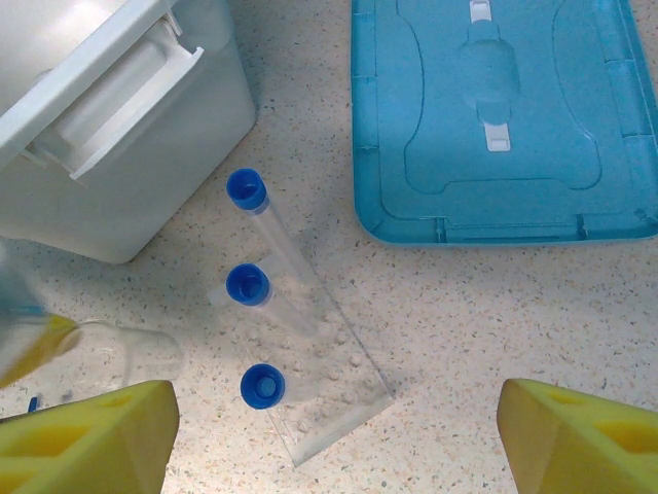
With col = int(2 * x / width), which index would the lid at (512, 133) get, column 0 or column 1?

column 1

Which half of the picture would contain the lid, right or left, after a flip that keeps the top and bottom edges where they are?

left

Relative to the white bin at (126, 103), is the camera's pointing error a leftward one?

no

